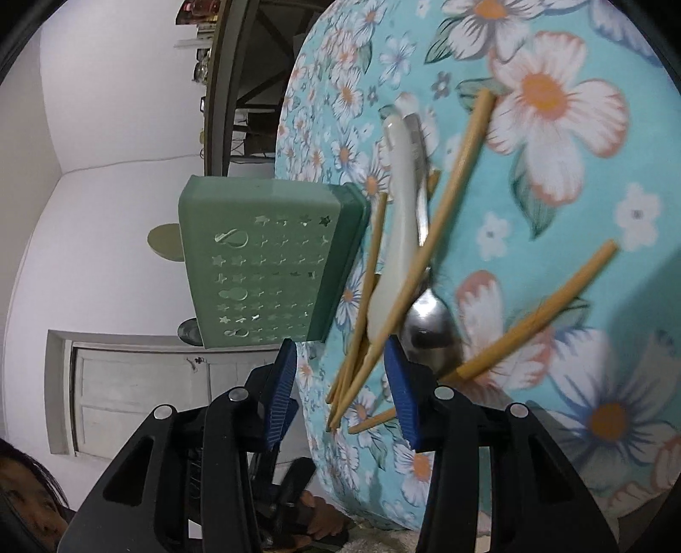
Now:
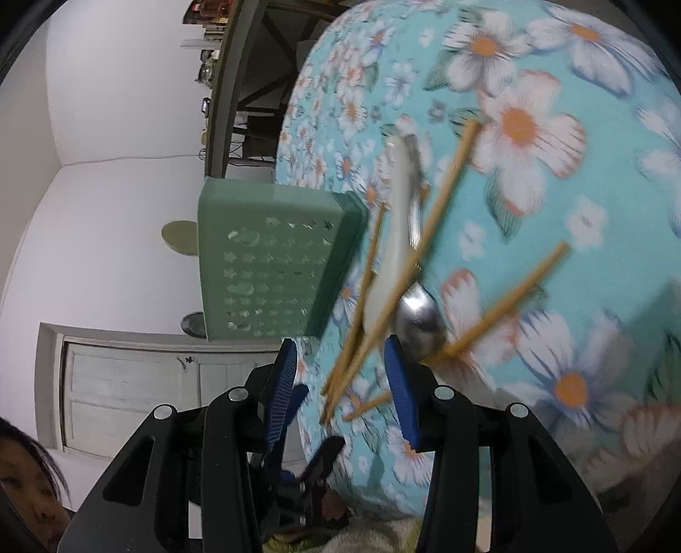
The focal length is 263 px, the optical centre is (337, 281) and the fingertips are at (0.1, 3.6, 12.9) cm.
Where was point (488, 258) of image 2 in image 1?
[514, 258]
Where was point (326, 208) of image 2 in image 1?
[322, 202]
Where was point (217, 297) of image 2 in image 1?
[209, 304]
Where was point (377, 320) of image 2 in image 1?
[383, 327]
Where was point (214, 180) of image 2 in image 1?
[200, 178]
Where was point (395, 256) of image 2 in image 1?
[400, 254]
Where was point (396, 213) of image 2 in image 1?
[400, 204]
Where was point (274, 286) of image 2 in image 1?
[270, 289]
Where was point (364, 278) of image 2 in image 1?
[367, 279]
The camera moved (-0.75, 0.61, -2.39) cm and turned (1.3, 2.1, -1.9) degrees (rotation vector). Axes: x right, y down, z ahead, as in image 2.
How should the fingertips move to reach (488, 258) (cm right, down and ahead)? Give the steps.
In image 1: (514, 258)
Lens distortion: too large to triangulate
Depth by eye ≈ 10.7 cm
Right of the camera ≈ 7.0 cm
Down from the camera ≈ -1.0 cm
Offset = (right, down, depth) − fingertips = (7.0, -1.0, 10.7) − (0.1, 3.6, 12.9) = (6.9, -4.6, -2.2) cm
If I closed now, would that point be between the fingertips? no
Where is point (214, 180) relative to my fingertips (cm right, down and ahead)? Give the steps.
In image 1: (200, 178)
Lens distortion: too large to triangulate
Depth by eye ≈ 19.6 cm
Right of the camera ≈ -10.6 cm
Down from the camera ≈ -8.7 cm
Offset = (right, down, depth) − fingertips = (-10.6, -8.7, 19.6) − (0.1, 3.6, 12.9) = (-10.7, -12.3, 6.7) cm
If I closed now, would that point be between the fingertips? no
